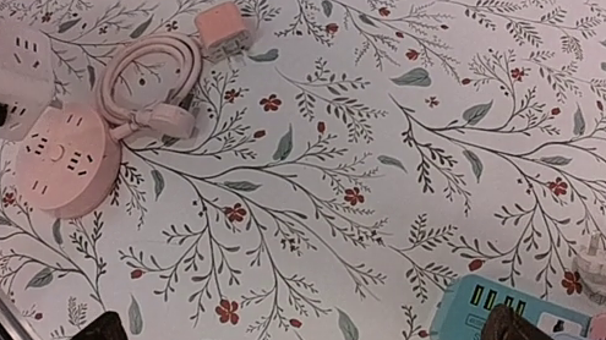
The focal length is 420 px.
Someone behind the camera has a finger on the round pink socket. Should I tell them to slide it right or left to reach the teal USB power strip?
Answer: right
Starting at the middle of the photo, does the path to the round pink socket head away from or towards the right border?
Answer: away from
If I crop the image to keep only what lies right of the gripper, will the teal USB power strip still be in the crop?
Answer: yes
